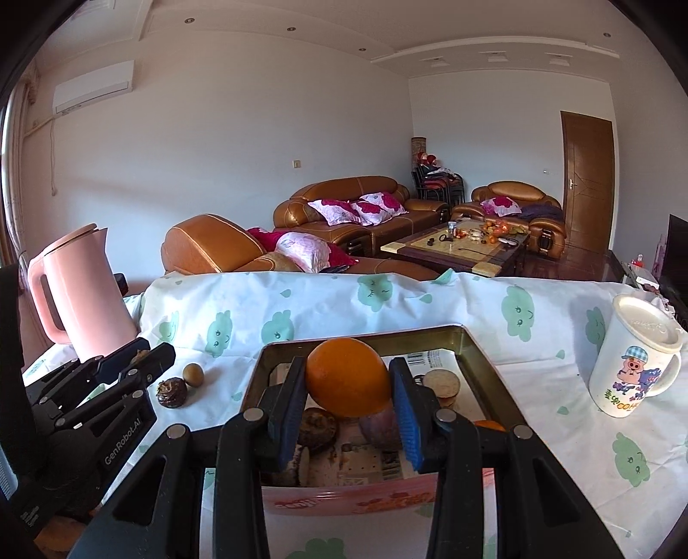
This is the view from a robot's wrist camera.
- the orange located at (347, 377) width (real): 3 centimeters
